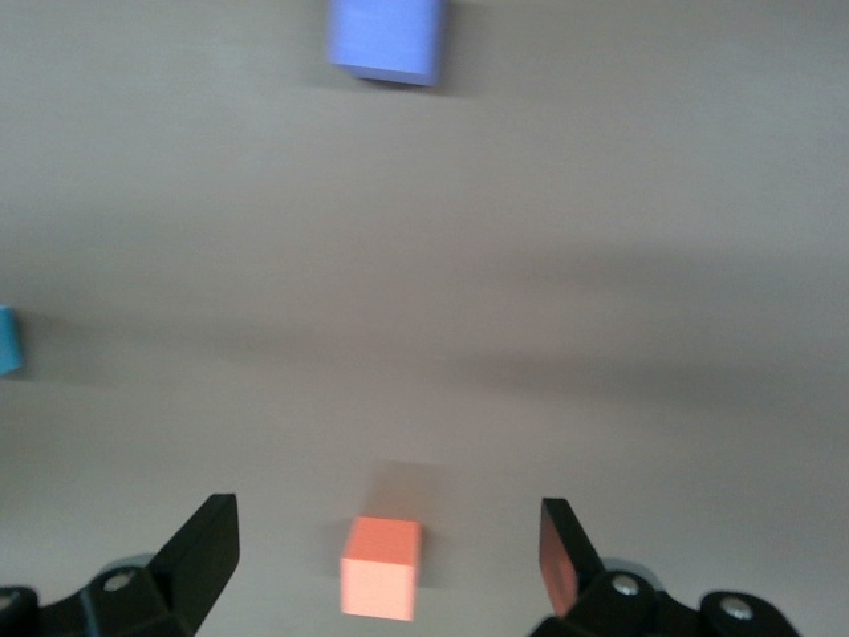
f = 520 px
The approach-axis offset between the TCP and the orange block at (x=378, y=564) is 26.7 centimetres.
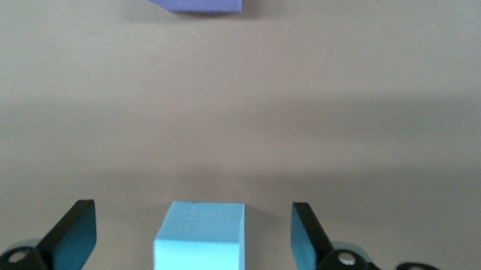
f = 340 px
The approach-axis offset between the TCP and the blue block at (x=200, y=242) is 5.4 centimetres.
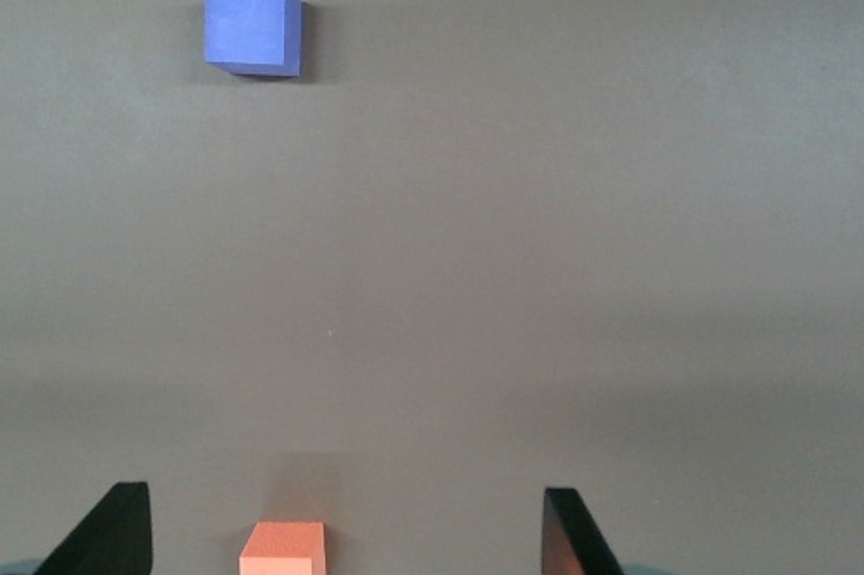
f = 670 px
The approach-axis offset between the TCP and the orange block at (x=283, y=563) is 35.5 centimetres.
